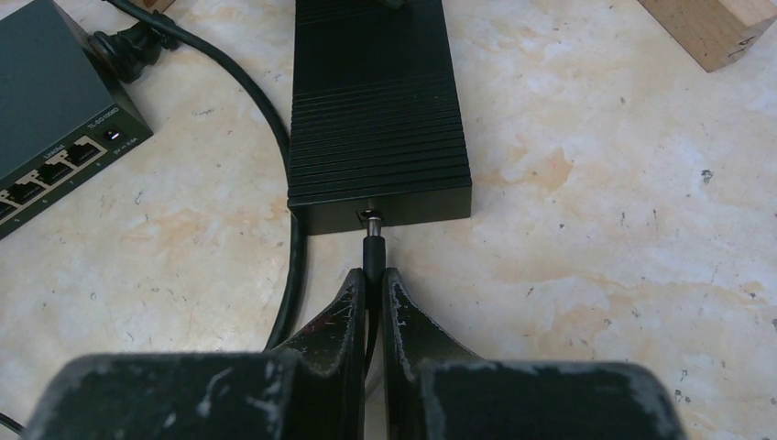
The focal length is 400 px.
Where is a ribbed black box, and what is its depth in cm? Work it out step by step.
Location: (378, 147)
Opposite edges: (292, 117), (460, 117)
Size in the image = 460 − 292 = 168 px
Physical size ≈ 6.6 cm
Depth = focal length × physical size ÷ size in the image = 400 × 6.6 ÷ 168 = 15.7 cm
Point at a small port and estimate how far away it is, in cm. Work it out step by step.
Location: (52, 171)
Opposite edges: (39, 180), (64, 163)
Size in the image = √((64 − 39)² + (180 − 163)²) = 30 px
Physical size ≈ 1.3 cm
Depth = focal length × physical size ÷ size in the image = 400 × 1.3 ÷ 30 = 17.3 cm
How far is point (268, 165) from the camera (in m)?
0.18
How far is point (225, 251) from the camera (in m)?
0.17
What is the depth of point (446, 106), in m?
0.15
